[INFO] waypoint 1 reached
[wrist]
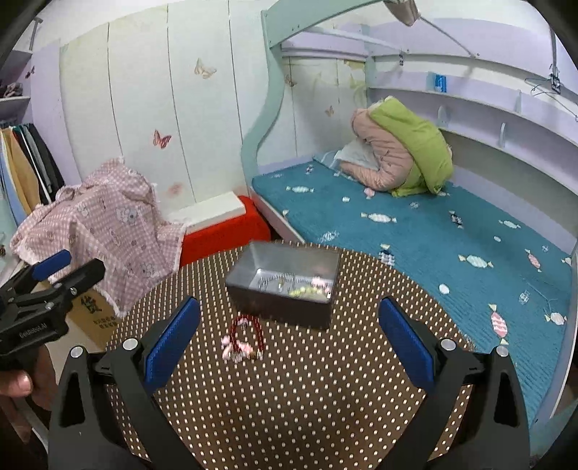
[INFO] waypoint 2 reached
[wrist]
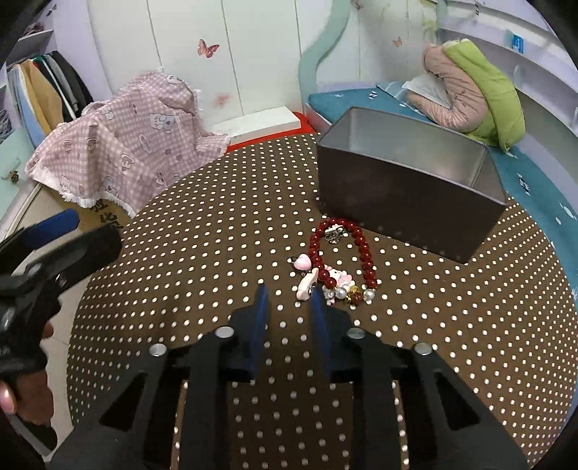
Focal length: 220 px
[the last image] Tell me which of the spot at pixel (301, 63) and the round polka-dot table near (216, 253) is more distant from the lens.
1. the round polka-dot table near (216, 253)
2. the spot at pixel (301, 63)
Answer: 2
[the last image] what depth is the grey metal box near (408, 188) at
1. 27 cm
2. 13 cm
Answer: 2
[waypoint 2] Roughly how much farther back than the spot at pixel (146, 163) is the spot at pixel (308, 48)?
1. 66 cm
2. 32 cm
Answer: 2
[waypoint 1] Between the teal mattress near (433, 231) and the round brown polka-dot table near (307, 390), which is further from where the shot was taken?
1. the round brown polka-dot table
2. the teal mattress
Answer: 2
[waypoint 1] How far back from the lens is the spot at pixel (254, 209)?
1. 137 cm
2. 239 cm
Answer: 1
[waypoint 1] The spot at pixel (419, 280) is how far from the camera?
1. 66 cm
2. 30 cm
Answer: 1
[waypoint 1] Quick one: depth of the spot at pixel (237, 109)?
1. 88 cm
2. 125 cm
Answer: 2
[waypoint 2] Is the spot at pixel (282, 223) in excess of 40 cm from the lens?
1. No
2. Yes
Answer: 1
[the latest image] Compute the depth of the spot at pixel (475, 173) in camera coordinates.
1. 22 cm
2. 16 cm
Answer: 2
